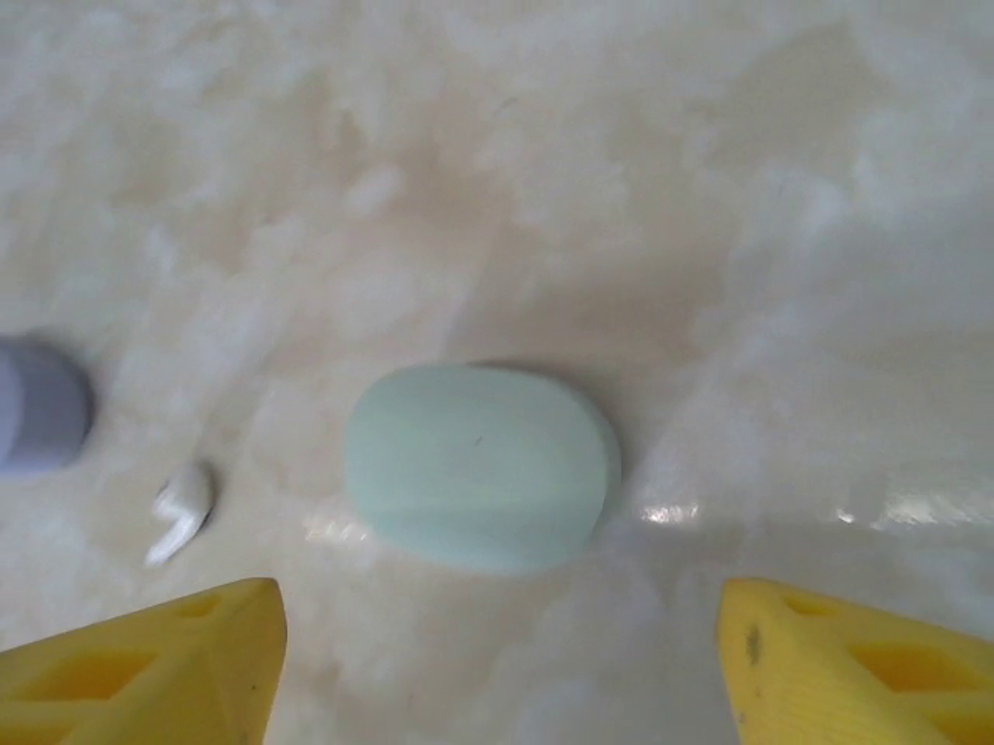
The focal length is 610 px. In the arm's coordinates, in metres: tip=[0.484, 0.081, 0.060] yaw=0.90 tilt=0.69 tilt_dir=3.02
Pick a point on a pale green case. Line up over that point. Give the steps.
Pale green case: at (479, 466)
Spot straight below the gripper: (559, 571)
Offset right in the image: about -0.015 m
Offset up in the image: about 0.020 m
Image right, in the arm's axes = (cos(yaw), sin(yaw)) = (cos(0.90), sin(0.90)) = (0.622, 0.783)
Image up, in the arm's axes = (-sin(yaw), cos(yaw)) = (-0.783, 0.622)
Move = offset right * image right + offset up * image up = -0.015 * (0.622, 0.783) + 0.020 * (-0.783, 0.622) = (-0.025, 0.001) m
Goal = tip + move = (0.484, 0.081) + (-0.025, 0.001) = (0.459, 0.082) m
Distance to move = sqrt((-0.025)^2 + 0.001^2) = 0.025 m
Lined up before moving (within 0.02 m)? 0.025 >= 0.02, so no
